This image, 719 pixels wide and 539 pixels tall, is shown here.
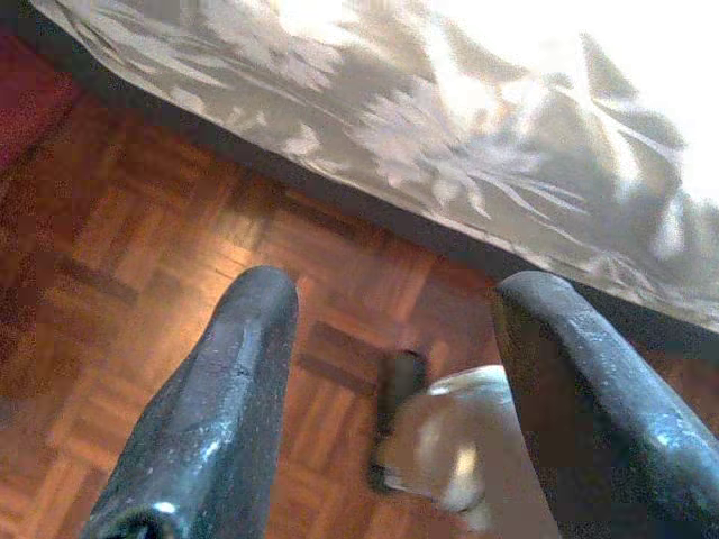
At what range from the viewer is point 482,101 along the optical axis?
0.955 ft

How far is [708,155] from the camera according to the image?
10.82 inches

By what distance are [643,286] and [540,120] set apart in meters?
0.22

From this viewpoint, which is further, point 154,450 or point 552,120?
point 552,120

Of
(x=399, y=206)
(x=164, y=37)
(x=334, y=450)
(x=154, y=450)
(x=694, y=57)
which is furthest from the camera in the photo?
(x=334, y=450)

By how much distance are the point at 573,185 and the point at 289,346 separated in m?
0.28

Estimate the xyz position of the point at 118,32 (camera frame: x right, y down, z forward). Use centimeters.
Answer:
(-19.7, -19.6, 37.4)

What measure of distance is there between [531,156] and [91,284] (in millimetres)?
661

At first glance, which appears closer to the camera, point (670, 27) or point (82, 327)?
point (670, 27)

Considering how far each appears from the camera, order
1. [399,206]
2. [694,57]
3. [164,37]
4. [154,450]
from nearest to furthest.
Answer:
[154,450], [694,57], [164,37], [399,206]

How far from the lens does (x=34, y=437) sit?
674 millimetres

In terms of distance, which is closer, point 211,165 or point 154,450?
point 154,450

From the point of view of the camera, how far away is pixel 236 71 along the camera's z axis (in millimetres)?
353

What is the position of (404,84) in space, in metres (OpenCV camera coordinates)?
(0.032, -0.122, 0.300)

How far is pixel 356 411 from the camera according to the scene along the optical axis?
0.68 meters

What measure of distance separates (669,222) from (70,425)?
2.576 ft

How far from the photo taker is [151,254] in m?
0.69

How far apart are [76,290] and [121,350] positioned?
0.12 metres

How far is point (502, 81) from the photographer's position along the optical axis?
283 millimetres

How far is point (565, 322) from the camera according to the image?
74mm

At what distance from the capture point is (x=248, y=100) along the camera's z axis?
0.39 metres

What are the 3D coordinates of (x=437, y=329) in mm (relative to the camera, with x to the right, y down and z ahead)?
(121, 93, 684)

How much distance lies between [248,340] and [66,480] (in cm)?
78.7
